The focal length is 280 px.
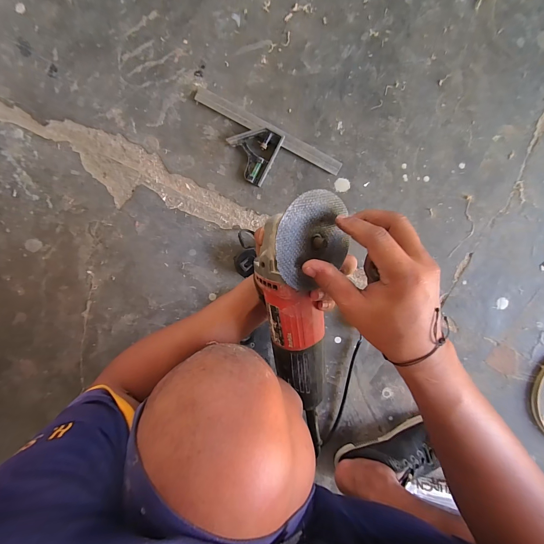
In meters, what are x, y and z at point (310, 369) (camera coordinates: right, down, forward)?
(0.044, 0.109, 0.323)

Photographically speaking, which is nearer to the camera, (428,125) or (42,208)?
(428,125)

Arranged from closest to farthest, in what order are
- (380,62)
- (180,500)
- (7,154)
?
(180,500) → (380,62) → (7,154)

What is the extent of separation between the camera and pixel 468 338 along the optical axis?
58.2 cm

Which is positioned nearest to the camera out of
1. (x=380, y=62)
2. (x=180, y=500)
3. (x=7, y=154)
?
(x=180, y=500)

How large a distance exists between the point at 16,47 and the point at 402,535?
1.036 meters

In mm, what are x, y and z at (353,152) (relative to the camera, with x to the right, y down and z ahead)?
(160, -234, 535)

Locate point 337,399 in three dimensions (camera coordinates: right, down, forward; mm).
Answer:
(140, 267, 602)

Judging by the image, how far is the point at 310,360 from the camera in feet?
1.044

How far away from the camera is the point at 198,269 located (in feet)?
1.907

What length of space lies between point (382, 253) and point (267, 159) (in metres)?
0.395

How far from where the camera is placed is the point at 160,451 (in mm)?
179

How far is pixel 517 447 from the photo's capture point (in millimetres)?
248

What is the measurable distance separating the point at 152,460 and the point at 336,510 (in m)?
0.334

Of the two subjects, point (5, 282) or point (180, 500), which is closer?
point (180, 500)

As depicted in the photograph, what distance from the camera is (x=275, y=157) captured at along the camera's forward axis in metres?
0.539

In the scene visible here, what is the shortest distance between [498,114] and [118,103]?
736 mm

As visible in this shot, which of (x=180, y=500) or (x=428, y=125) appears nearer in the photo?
(x=180, y=500)

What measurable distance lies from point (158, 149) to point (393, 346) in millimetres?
547

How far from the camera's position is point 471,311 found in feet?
1.885

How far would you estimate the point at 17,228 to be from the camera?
59.5cm

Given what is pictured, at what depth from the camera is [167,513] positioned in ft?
0.542

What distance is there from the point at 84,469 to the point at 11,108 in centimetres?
70.7
